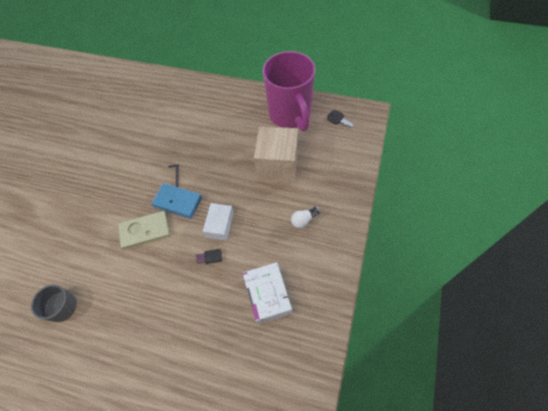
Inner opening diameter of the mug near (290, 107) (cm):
7.3 cm
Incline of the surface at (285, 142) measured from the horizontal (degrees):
0°
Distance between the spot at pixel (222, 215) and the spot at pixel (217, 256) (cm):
5.8 cm
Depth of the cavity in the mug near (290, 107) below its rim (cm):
8.7 cm
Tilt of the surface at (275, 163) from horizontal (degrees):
89°
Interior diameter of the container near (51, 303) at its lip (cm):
3.9 cm
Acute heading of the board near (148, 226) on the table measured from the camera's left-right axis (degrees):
16°
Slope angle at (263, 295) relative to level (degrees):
0°
